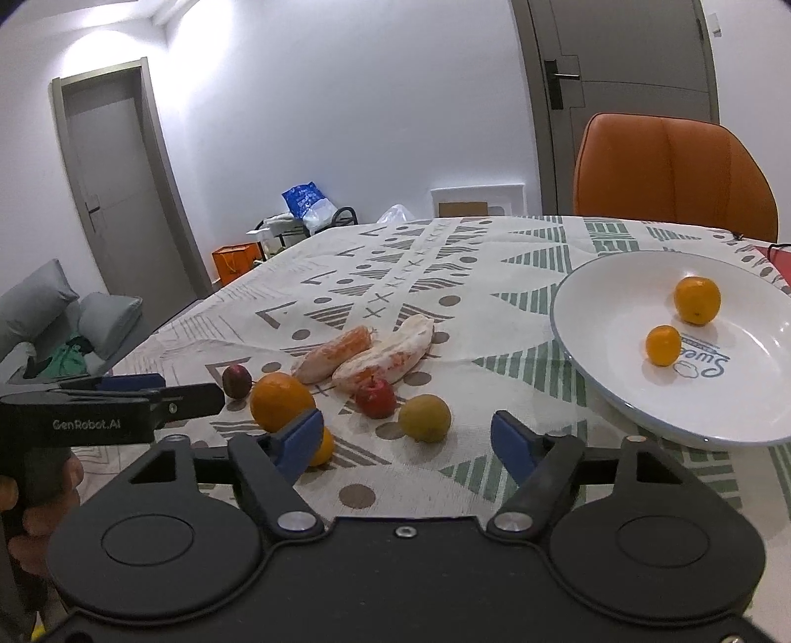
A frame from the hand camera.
In a horizontally flipped copy of this photo, is the dark fruit at pixel (x=236, y=381) to the left or right of the apple? Answer in JSON.

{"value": "right"}

If the round fruit at pixel (x=425, y=418) rolls and bumps the dark fruit at pixel (x=236, y=381), does the dark fruit at pixel (x=236, y=381) get pushed left or right as the camera sees it? Answer in JSON.

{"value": "left"}

